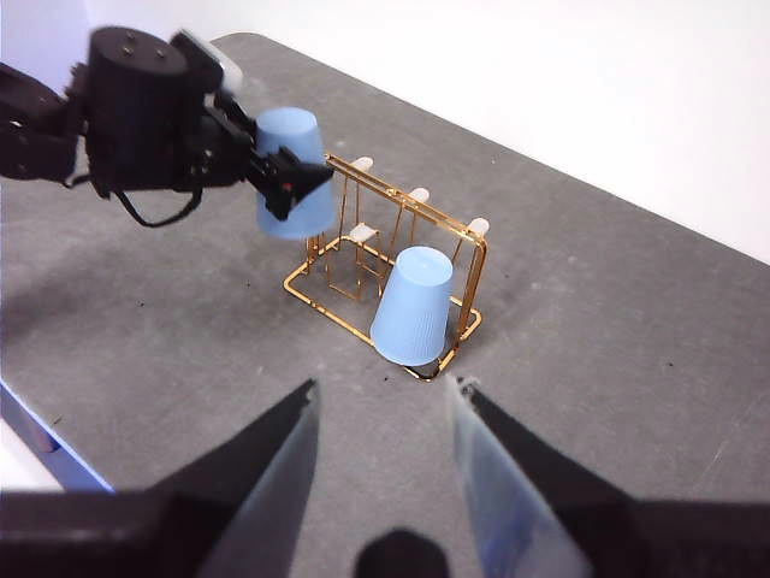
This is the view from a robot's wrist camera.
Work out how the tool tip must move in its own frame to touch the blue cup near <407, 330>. Right 1.3 cm, down 16.2 cm and forward 36.9 cm
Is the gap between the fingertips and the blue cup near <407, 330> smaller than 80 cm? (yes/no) Yes
